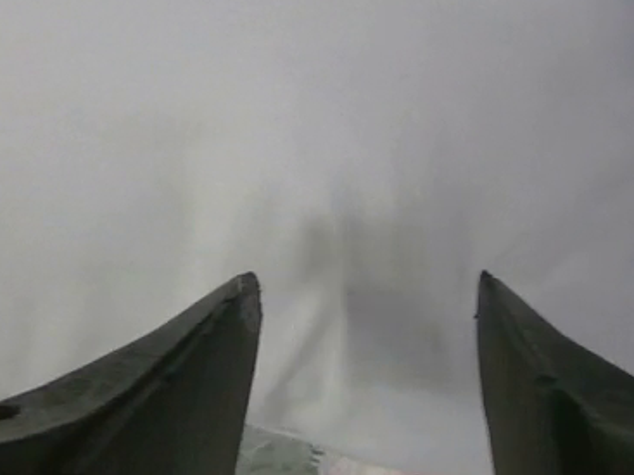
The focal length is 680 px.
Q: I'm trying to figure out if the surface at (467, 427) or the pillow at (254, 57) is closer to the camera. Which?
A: That's the pillow at (254, 57).
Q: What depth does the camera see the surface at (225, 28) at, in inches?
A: 6.6 inches.
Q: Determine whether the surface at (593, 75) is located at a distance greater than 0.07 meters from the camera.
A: yes
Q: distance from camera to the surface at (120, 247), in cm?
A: Looks like 18.6 centimeters.
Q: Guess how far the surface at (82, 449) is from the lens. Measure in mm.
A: Maybe 71 millimeters.
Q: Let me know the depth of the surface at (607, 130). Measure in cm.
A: Estimated at 18.6 centimeters.
